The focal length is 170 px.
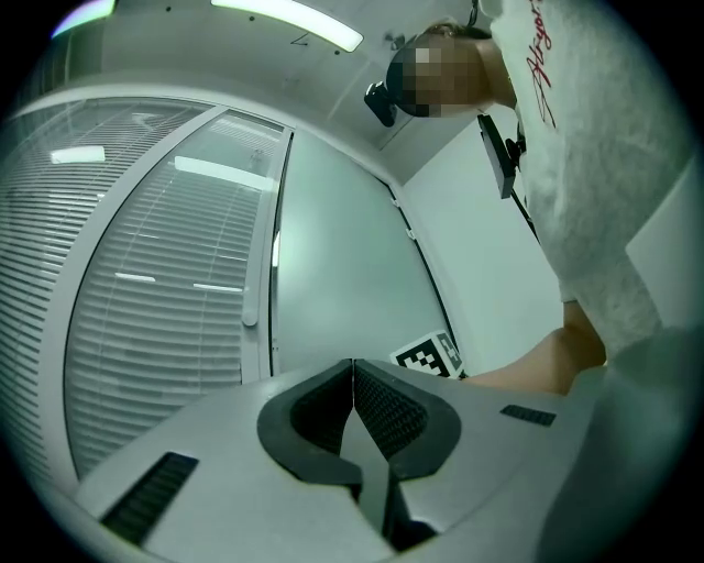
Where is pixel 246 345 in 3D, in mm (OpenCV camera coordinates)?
(-199, 123, 275)

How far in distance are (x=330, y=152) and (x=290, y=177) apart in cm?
55.5

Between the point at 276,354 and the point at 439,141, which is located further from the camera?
the point at 439,141

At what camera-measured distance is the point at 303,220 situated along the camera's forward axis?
513mm

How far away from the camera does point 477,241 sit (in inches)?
35.15

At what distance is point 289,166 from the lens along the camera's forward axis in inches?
23.33

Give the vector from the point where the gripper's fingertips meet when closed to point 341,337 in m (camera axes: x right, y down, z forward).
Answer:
(-0.034, 0.091, 0.305)

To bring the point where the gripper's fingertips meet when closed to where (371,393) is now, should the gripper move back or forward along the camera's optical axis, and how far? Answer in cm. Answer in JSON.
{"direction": "back", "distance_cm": 2.6}

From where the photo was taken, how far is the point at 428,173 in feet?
4.00

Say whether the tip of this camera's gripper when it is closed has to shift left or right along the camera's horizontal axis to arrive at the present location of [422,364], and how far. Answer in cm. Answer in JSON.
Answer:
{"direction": "right", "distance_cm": 7.5}

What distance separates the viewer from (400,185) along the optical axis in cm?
143.3

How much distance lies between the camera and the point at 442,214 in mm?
1101

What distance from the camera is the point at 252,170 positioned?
0.48 meters

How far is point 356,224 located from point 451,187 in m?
0.95

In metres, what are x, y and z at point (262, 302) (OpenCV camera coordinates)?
(-0.188, 0.046, 0.326)

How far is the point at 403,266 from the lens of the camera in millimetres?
763

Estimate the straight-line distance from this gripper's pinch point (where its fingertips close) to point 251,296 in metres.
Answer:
0.30

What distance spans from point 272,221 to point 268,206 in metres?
0.07

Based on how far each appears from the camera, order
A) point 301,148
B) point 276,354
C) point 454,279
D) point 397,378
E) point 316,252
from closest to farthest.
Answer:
point 397,378, point 276,354, point 316,252, point 301,148, point 454,279

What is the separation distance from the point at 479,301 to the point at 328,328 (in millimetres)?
944

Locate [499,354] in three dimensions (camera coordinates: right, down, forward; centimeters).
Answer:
(83.3, 41.2, 70.5)

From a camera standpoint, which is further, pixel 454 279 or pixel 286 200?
pixel 454 279

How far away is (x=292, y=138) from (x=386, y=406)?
1130 mm

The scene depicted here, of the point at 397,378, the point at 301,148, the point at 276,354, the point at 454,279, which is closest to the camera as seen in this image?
the point at 397,378

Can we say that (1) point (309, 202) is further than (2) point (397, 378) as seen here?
Yes

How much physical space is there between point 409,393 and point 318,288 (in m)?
0.39

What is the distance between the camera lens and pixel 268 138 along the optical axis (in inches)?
24.40
